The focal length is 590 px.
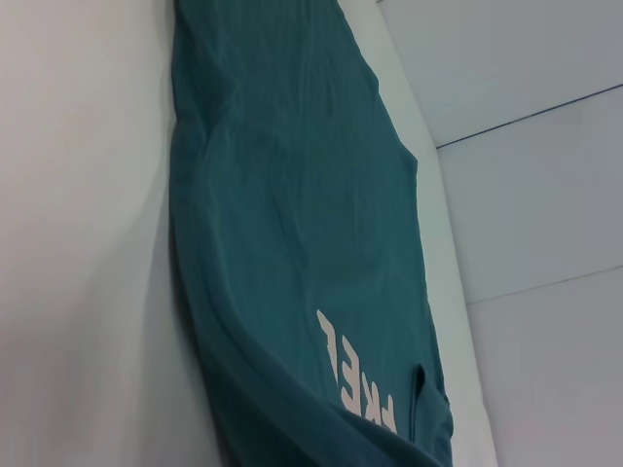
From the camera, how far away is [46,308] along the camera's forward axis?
0.583ft

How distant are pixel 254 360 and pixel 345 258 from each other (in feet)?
0.783

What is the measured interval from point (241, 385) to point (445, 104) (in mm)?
1080

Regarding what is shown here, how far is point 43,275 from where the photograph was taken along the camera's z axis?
0.180m

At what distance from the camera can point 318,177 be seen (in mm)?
460

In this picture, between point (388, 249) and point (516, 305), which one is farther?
point (516, 305)

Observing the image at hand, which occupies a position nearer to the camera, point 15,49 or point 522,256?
point 15,49

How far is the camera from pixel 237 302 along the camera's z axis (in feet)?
0.920

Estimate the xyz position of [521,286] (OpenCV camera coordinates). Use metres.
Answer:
(0.387, 0.088, 1.072)

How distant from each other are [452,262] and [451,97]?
354 millimetres

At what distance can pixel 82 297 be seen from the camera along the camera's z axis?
0.192 metres

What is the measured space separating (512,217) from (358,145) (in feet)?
2.088

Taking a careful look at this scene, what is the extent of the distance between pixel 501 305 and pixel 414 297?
1.532 ft

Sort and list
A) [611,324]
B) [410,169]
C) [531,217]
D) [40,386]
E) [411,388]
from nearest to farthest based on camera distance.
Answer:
[40,386]
[411,388]
[410,169]
[611,324]
[531,217]

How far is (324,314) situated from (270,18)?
229 mm

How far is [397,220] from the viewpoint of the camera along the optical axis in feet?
2.300

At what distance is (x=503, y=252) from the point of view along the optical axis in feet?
3.681

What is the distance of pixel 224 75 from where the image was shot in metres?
0.310

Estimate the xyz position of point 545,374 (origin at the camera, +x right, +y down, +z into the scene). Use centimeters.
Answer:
(39.2, 22.3, 97.6)

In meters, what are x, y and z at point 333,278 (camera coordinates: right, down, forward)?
(0.020, 0.030, 0.431)

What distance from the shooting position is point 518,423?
3.134ft

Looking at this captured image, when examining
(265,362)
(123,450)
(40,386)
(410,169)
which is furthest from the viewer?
(410,169)

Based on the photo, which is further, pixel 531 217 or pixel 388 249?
pixel 531 217
